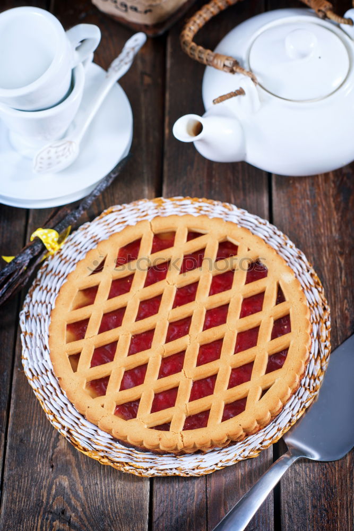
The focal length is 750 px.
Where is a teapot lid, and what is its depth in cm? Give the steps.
Pixel: (299, 60)
Edges: (249, 54), (348, 67)
Apparent size = sqrt((348 - 249)^2 + (67 - 54)^2) = 100 px
Real size: about 8.8 cm
Distance from the camera = focal length * real size / apparent size = 750 * 8.8 / 100 = 66.0 cm
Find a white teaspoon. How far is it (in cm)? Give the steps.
Pixel: (73, 140)
Edges: (44, 172), (143, 33)
Apparent size = sqrt((143 - 44)^2 + (172 - 33)^2) = 171 px
Real size: about 16.1 cm
Distance from the camera = focal length * real size / apparent size = 750 * 16.1 / 171 = 70.6 cm
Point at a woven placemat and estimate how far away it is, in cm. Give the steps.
Pixel: (102, 439)
Edges: (24, 352), (329, 327)
Apparent size = sqrt((329 - 24)^2 + (352 - 327)^2) = 306 px
Real size: about 27.9 cm
Distance from the camera = focal length * real size / apparent size = 750 * 27.9 / 306 = 68.4 cm
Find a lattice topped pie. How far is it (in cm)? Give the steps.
Pixel: (181, 333)
Edges: (51, 348), (308, 320)
Apparent size = sqrt((308 - 51)^2 + (348 - 320)^2) = 259 px
Real size: about 22.9 cm
Distance from the camera = focal length * real size / apparent size = 750 * 22.9 / 259 = 66.3 cm
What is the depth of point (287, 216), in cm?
75.3
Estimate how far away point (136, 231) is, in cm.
69.4
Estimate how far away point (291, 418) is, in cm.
66.3
